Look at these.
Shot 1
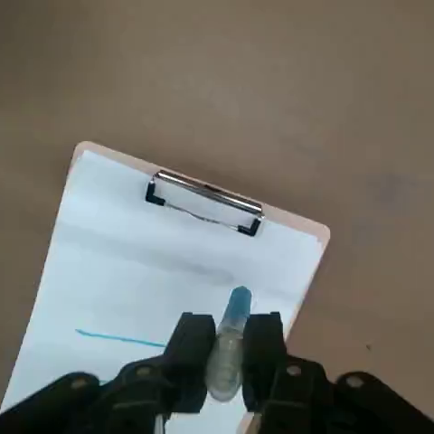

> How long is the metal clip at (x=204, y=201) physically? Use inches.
3.9 in
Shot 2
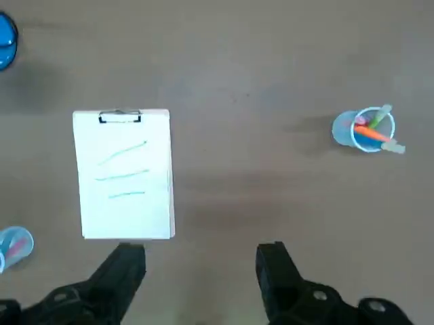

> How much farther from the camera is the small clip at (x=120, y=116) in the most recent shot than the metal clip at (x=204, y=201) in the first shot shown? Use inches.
12.1 in
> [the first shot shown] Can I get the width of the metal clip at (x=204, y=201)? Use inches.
1.1 in
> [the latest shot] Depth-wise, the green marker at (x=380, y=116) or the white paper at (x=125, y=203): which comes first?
The green marker
